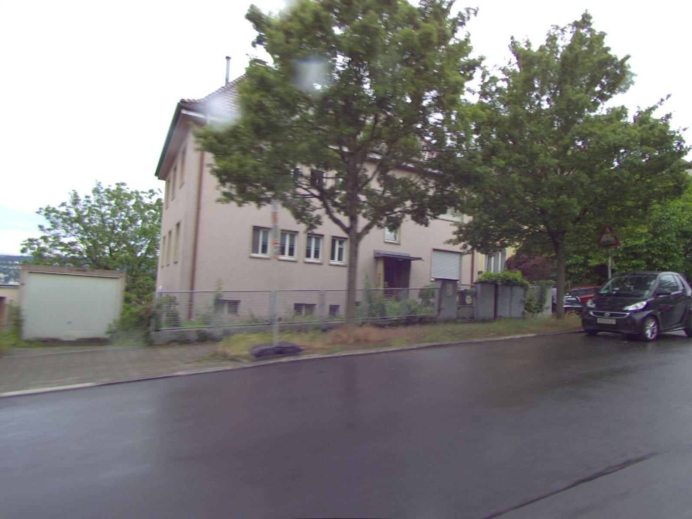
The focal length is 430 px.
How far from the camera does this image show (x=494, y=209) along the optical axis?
37.8ft

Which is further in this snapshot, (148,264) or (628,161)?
(148,264)

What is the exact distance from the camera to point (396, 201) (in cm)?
1035

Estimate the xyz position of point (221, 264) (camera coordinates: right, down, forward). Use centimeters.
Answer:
(-472, 20, 1608)

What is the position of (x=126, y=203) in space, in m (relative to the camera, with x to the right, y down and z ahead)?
(-17.18, -4.20, 33.20)

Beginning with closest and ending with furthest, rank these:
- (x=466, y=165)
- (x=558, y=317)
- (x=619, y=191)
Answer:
(x=466, y=165)
(x=619, y=191)
(x=558, y=317)

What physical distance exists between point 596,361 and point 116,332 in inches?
543

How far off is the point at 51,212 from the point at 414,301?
31901mm

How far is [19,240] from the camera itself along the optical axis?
32438mm

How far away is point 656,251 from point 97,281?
2333 centimetres

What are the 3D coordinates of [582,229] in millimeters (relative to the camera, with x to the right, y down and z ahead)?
(7025, -840, 12724)

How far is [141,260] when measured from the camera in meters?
33.6

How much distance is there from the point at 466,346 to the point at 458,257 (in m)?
14.0

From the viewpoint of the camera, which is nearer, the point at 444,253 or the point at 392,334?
the point at 392,334

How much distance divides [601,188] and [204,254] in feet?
43.5

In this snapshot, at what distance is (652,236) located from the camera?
19.5 meters

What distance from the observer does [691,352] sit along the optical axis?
7.60m

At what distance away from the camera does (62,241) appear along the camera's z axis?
30851 mm

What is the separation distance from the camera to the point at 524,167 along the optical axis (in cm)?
1135

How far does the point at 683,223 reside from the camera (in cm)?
1946

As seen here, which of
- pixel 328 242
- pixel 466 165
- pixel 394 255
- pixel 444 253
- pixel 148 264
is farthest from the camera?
pixel 148 264

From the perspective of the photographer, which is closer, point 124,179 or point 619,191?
point 619,191

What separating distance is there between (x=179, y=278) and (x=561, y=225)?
12504mm
